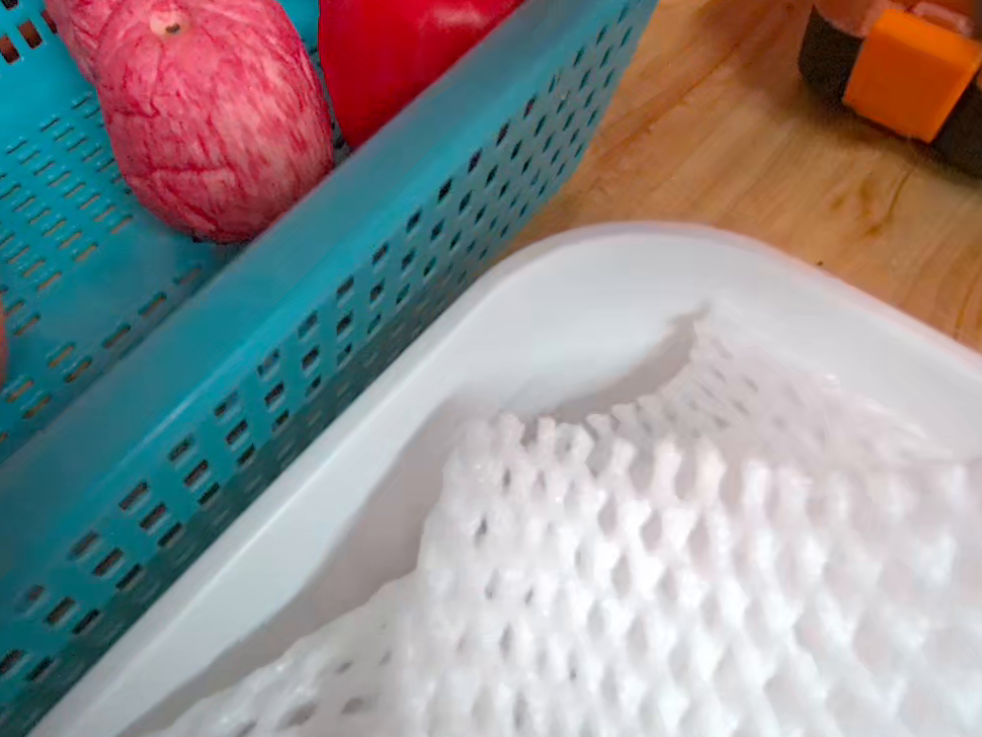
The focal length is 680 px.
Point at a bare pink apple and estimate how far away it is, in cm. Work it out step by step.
Pixel: (208, 80)
Endpoints: (113, 151), (309, 59)
Apparent span = √((309 − 113)² + (151 − 59)²) = 217 px
Actual span ≈ 6.3 cm
Distance = focal length × actual span ÷ apparent span = 680 × 6.3 ÷ 217 = 19.7 cm
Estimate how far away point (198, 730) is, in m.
0.11
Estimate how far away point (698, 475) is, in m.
0.12
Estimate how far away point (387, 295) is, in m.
0.15
